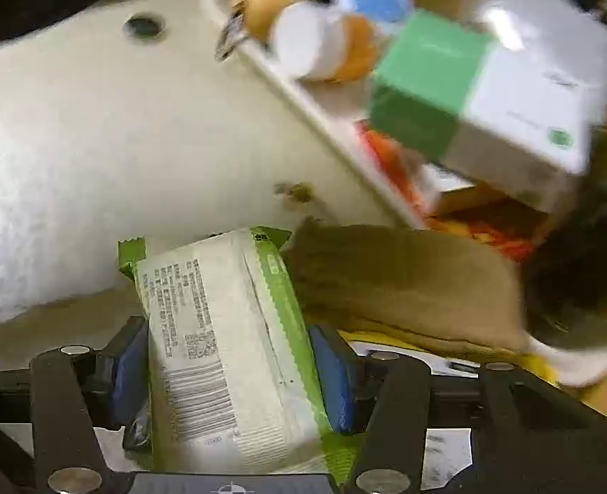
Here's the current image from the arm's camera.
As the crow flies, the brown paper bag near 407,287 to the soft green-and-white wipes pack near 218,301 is 5.4 inches.
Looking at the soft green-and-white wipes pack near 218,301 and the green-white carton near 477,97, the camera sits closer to the soft green-and-white wipes pack.
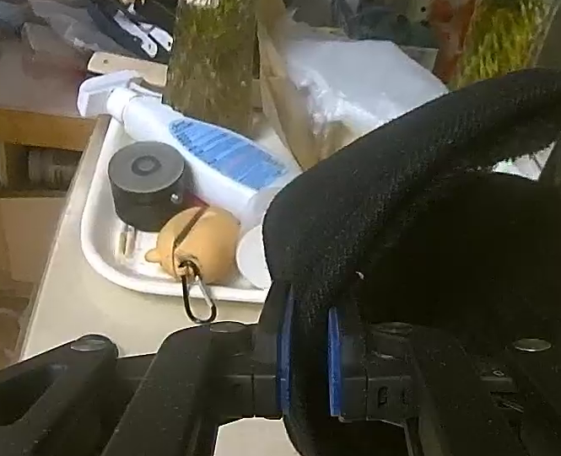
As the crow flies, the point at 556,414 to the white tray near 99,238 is 15.9 inches.
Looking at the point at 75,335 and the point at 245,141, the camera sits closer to the point at 75,335.
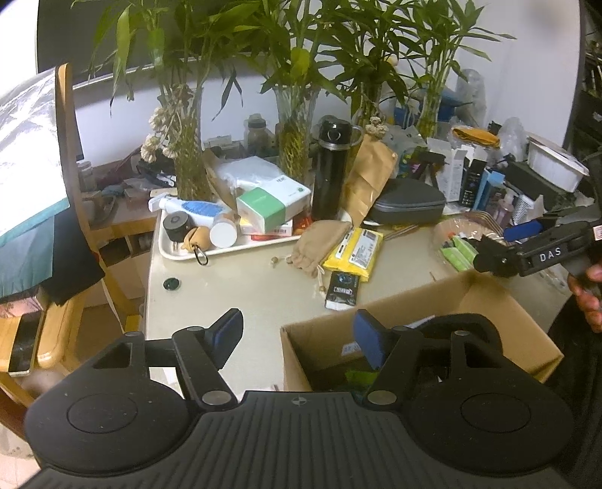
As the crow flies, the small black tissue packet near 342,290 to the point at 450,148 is 21.1 inches.
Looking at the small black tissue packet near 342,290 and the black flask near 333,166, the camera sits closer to the small black tissue packet.
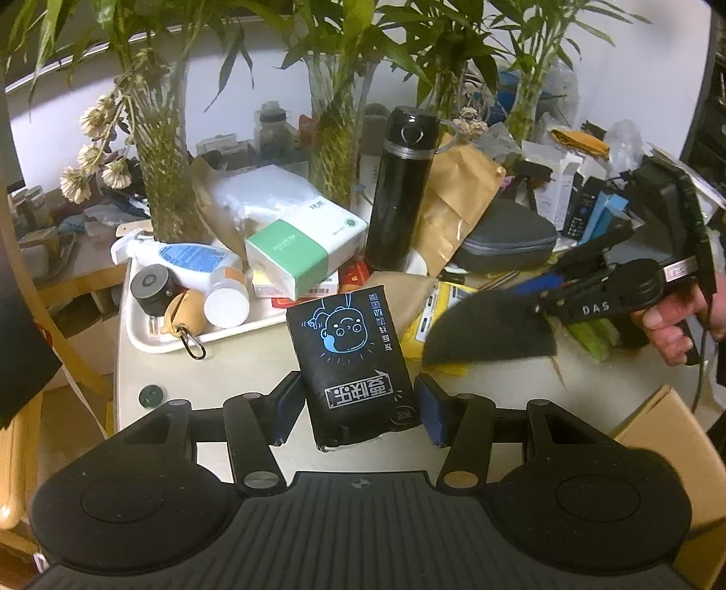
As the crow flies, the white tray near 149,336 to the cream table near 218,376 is 4.4 inches.
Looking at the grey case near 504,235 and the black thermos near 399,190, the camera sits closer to the black thermos.
